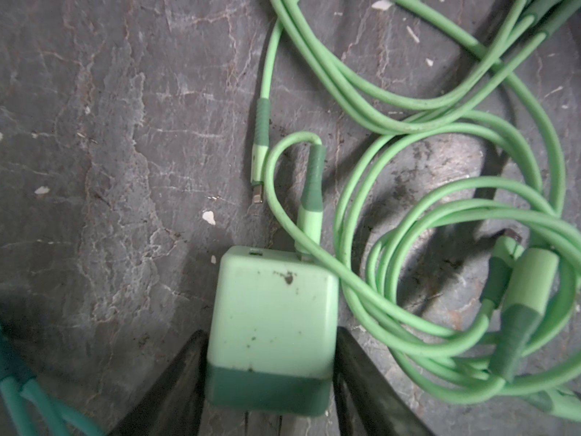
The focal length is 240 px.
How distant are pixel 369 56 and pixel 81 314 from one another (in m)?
0.16

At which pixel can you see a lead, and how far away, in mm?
[312, 222], 85 mm

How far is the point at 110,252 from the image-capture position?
9.5 centimetres

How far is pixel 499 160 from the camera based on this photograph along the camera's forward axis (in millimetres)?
112

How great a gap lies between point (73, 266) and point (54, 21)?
3.73 inches

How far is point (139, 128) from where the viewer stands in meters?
0.09

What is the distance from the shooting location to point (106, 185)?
94 mm

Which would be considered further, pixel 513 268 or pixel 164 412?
pixel 513 268

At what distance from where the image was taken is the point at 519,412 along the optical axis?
11.8 centimetres

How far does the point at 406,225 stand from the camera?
9.4cm

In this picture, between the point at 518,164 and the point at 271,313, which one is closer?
the point at 271,313

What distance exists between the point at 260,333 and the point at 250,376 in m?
0.01

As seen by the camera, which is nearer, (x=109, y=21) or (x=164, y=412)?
(x=164, y=412)

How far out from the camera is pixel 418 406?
113mm

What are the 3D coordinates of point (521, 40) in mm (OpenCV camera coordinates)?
(99, -71, 110)

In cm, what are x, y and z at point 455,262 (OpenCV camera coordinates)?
(7.0, 1.7, 11.2)

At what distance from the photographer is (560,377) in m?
0.08

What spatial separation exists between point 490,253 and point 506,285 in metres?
0.02
